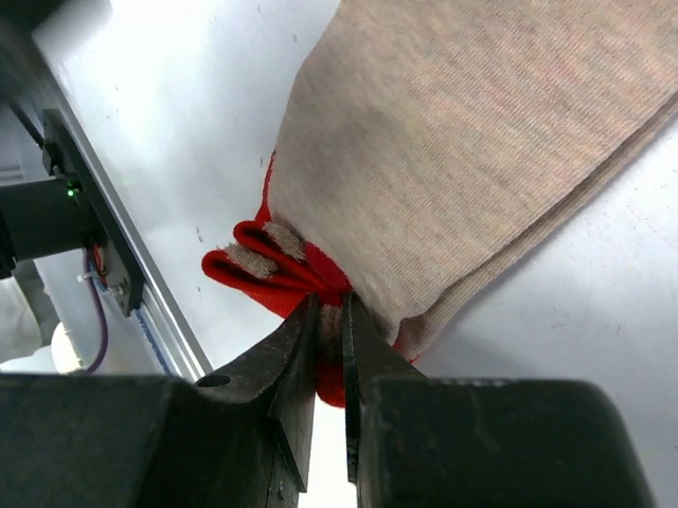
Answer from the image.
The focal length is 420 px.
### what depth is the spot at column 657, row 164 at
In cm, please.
Roughly 7.7 cm.

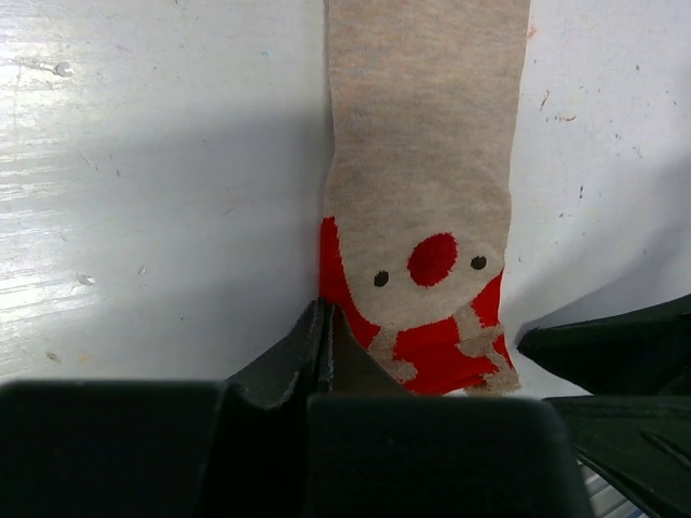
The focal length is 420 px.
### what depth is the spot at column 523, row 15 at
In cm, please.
Roughly 16.1 cm.

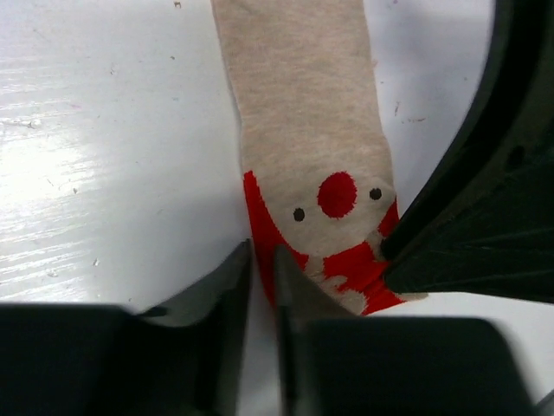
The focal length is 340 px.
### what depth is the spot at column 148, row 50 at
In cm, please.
Roughly 13.7 cm.

